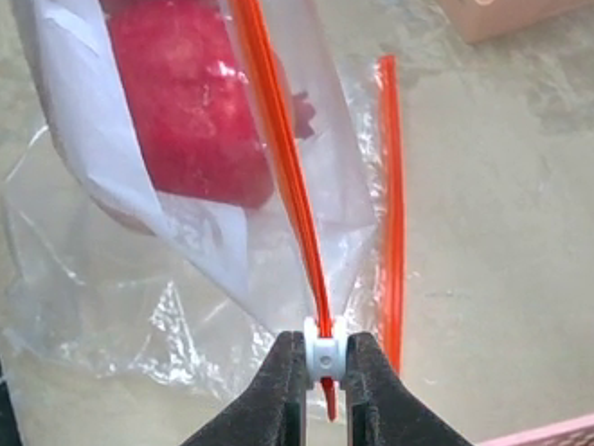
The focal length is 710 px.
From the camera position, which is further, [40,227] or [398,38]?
[398,38]

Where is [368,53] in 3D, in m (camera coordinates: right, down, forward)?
(0.055, -0.130, 0.550)

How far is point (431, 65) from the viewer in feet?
1.790

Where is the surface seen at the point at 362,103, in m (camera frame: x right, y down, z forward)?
(0.049, -0.088, 0.527)

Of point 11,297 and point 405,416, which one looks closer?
point 405,416

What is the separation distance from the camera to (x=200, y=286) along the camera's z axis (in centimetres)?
45.8

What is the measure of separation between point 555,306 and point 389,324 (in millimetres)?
111

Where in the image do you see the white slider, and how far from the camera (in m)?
(321, 351), 0.135 m

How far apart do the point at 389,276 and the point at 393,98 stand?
0.471 feet

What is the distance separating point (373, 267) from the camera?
46.3 centimetres

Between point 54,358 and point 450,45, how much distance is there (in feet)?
1.206

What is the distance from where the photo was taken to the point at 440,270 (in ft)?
1.520

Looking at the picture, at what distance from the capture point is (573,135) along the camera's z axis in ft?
1.694

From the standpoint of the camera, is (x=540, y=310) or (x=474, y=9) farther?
(x=474, y=9)

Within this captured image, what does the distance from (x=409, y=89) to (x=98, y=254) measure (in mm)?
255

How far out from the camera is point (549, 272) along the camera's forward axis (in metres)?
0.463

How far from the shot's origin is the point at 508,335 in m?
0.442

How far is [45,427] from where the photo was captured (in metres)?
0.415
